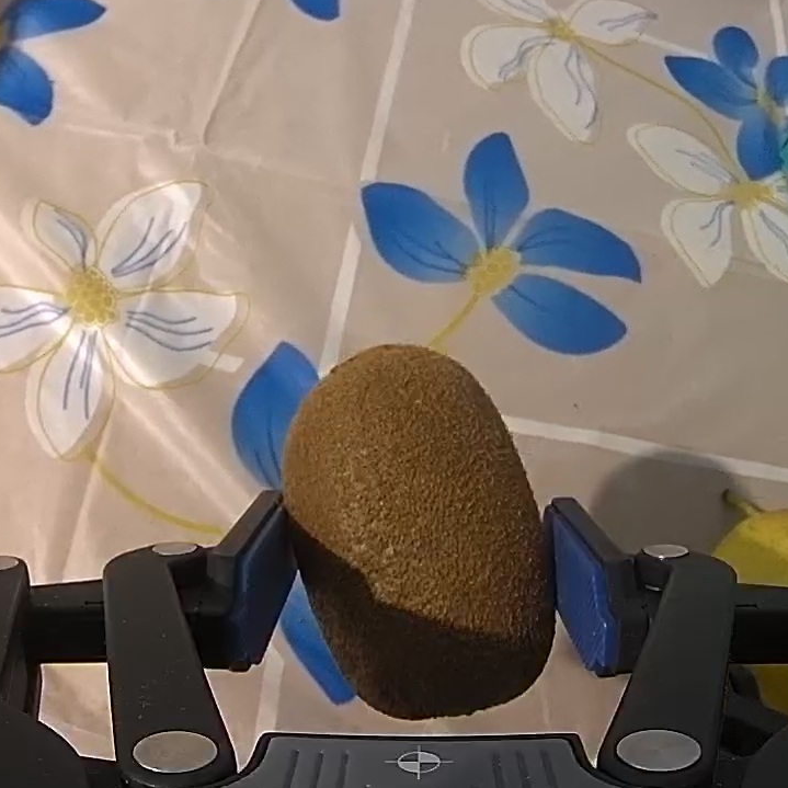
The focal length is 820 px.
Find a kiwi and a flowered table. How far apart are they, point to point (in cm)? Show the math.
Kiwi: at (420, 547), depth ≈ 12.2 cm
Flowered table: at (151, 140), depth ≈ 30.3 cm
Gap across the image ≈ 14.6 cm
Depth gap = 30.3 - 12.2 = 18.1 cm
Straight-line distance = √(gap across the image² + depth gap²) = √(14.6² + 18.1²) = 23.3 cm
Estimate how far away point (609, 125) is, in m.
0.348
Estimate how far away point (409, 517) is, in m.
0.123
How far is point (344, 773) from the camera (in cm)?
6.0
